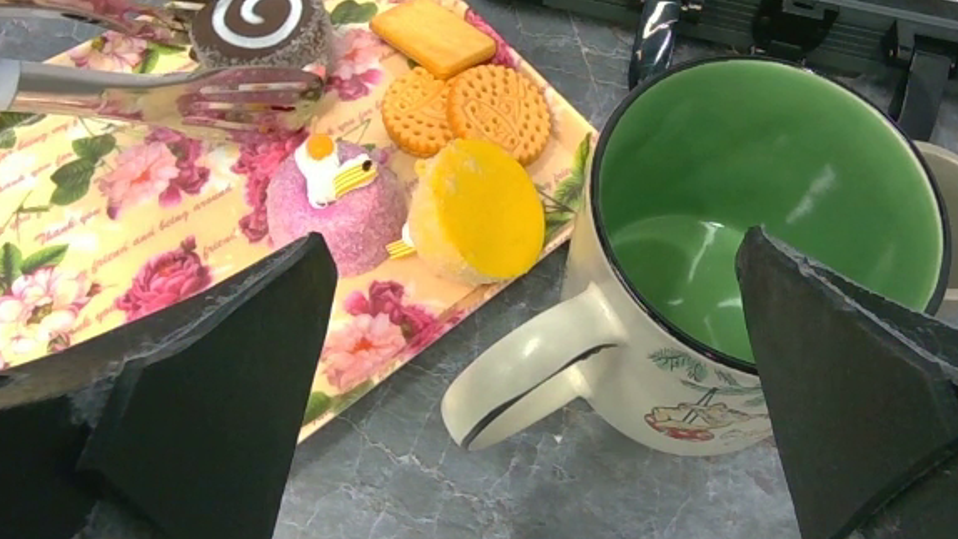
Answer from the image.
Measured from the gripper's fingertips, the closer of the yellow treat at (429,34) and the pink cake is the pink cake.
Of the green-lined mug and the floral tray at (27,241), the object farther from the gripper's fingertips is the floral tray.
